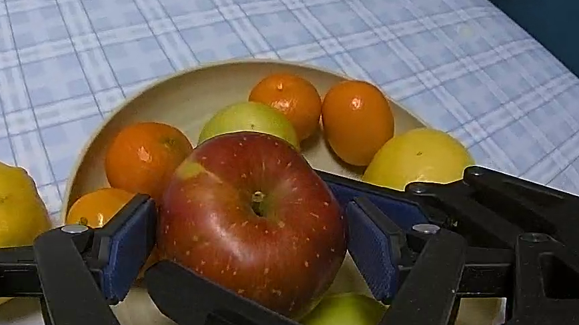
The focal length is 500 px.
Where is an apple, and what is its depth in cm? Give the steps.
Location: (248, 216)
Edges: (173, 175), (344, 256)
Span in the image = √((344 − 173)² + (256 − 175)²) = 189 px
Real span ≈ 5.2 cm
Depth = focal length × real span ÷ span in the image = 500 × 5.2 ÷ 189 = 13.8 cm
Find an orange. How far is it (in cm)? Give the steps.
Location: (355, 114)
Edges: (330, 147), (380, 91)
Span in the image = √((380 − 330)² + (147 − 91)²) = 75 px
Real span ≈ 3.7 cm
Depth = focal length × real span ÷ span in the image = 500 × 3.7 ÷ 75 = 24.7 cm
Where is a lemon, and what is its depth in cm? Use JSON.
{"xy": [425, 153], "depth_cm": 20.2}
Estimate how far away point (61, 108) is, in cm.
25.4
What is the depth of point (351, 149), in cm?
24.1
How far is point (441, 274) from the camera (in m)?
0.082
